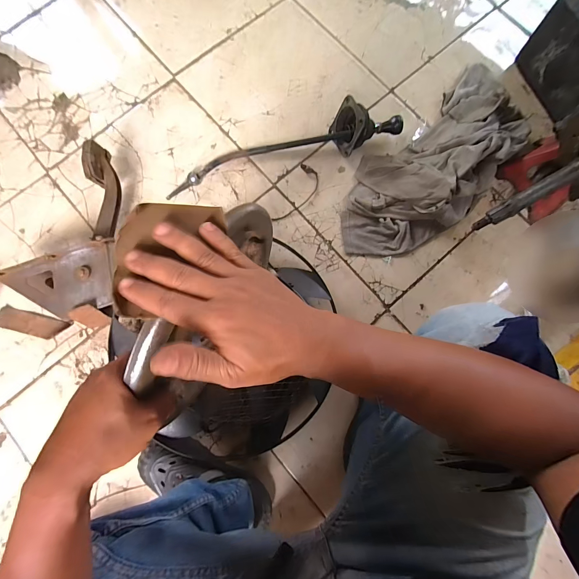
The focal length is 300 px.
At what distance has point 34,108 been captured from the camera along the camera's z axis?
0.75 m

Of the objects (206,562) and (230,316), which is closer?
(230,316)

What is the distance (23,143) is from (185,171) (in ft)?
1.33

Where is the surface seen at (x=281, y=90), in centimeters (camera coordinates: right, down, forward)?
(-2.0, -50.5, 76.3)

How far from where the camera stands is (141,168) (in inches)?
29.08

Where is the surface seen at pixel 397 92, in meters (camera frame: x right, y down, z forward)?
(0.274, -0.501, 0.766)

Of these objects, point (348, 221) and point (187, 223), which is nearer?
point (187, 223)

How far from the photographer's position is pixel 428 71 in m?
0.77

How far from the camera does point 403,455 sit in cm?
32.7

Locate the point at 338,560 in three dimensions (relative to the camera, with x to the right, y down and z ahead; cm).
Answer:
(5.4, 29.8, 33.1)

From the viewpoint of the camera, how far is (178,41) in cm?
76.5

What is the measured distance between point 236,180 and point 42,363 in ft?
1.98

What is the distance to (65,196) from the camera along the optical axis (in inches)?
28.63

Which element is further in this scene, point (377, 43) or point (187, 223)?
point (377, 43)

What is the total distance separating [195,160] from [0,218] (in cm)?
47.9

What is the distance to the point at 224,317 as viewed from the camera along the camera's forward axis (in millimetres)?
224

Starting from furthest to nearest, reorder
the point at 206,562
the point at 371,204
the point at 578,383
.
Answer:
the point at 371,204 → the point at 578,383 → the point at 206,562

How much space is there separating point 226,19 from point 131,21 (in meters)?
0.24

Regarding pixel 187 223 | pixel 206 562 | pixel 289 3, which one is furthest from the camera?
pixel 289 3

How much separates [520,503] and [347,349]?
22.9cm

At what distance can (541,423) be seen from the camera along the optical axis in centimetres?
21.7

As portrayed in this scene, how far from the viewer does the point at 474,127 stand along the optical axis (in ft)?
2.30

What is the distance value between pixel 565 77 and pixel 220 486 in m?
1.12
